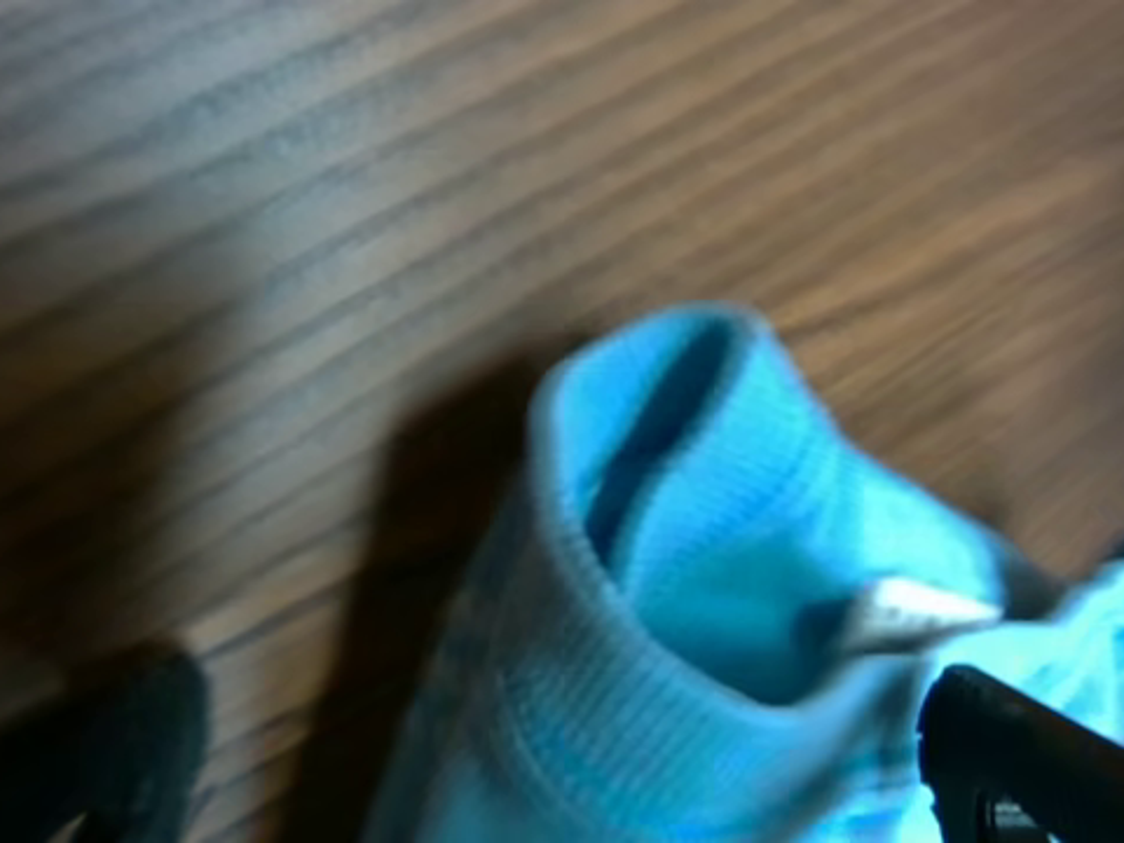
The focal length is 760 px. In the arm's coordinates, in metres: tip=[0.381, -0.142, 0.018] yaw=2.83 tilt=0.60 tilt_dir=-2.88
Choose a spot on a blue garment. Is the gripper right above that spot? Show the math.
Blue garment: pixel (649, 706)
Going straight down, the gripper lands at: (559, 692)
Error right in the image ≈ 0.007 m
Error up in the image ≈ 0.001 m
Image right, in the arm's axes = (cos(yaw), sin(yaw)) = (cos(2.83), sin(2.83)) = (-0.952, 0.307)
Image up, in the arm's axes = (-sin(yaw), cos(yaw)) = (-0.307, -0.952)
Move = error right × image right + error up × image up = 0.007 × (-0.952, 0.307) + 0.001 × (-0.307, -0.952) = (-0.007, 0.001) m
Goal = tip + move = (0.381, -0.142) + (-0.007, 0.001) = (0.374, -0.141) m
Distance to move = √((-0.007)² + 0.001²) = 0.007 m
Lined up (within 0.02 m)? 0.007 < 0.02, so yes
